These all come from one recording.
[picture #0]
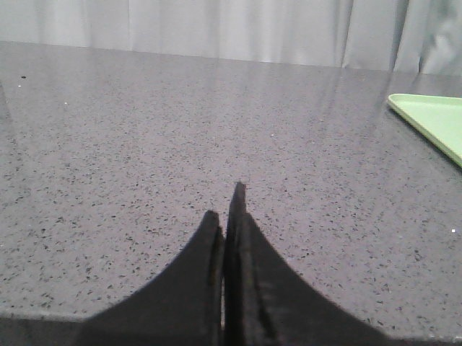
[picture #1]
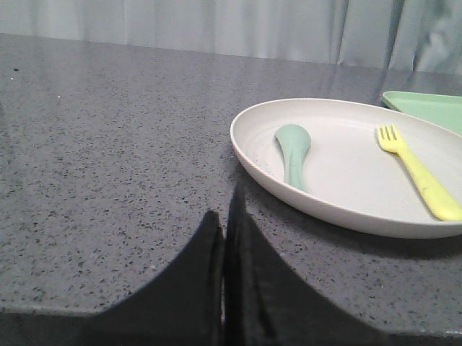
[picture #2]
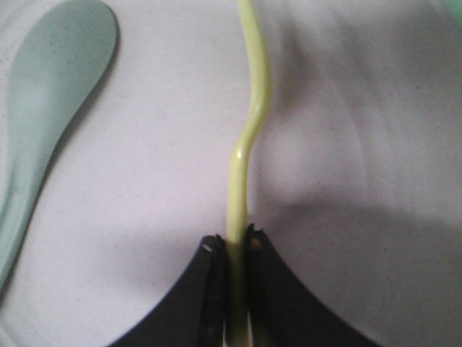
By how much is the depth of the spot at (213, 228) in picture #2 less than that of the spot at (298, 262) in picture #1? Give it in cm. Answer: 7.3 centimeters.
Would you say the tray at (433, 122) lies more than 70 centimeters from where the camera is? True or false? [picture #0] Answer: False.
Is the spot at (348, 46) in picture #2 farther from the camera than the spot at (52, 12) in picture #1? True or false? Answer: False.
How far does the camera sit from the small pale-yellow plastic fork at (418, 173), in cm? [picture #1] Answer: 29.9 centimeters.
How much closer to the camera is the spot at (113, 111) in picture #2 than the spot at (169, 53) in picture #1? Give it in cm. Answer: 55.9 centimeters.
